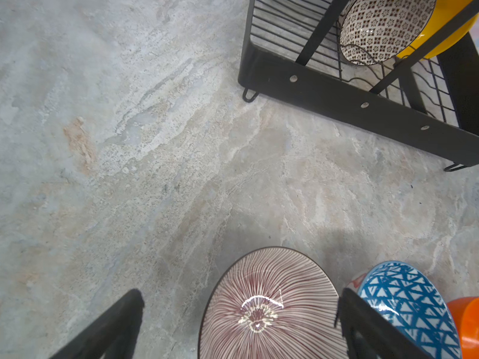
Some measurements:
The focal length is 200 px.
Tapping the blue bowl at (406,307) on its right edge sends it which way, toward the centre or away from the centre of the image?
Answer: Toward the centre.
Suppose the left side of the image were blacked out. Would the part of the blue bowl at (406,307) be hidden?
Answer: No.
